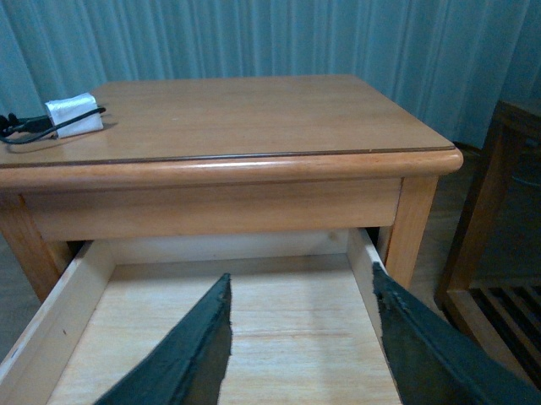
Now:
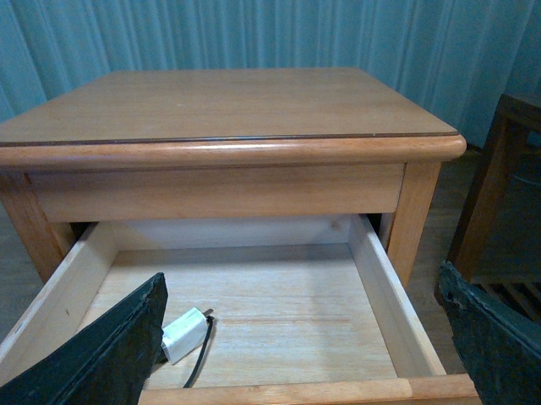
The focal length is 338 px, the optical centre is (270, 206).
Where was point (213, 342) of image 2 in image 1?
hidden
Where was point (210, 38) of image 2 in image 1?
[206, 44]
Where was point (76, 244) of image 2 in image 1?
[72, 262]
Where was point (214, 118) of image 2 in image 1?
[209, 134]
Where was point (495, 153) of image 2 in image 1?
[493, 159]
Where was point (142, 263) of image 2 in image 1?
[139, 278]
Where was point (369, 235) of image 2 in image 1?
[367, 248]
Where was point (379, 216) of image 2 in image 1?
[377, 229]
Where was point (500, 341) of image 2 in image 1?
on the gripper
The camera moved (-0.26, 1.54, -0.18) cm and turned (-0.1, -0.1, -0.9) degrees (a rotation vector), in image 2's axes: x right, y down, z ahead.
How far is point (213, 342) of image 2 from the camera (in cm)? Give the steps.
In image 1: hidden, so can't triangulate
Depth ≈ 34.2 cm
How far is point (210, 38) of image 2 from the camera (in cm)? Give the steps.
In image 1: (206, 44)
Lens distortion: small
Without the rotation = (206, 44) rotated by (0.1, 0.1, 0.9) degrees = (209, 42)
Parallax in y = 42 - 38 = 4 px, too small to triangulate
Depth ≈ 113.1 cm
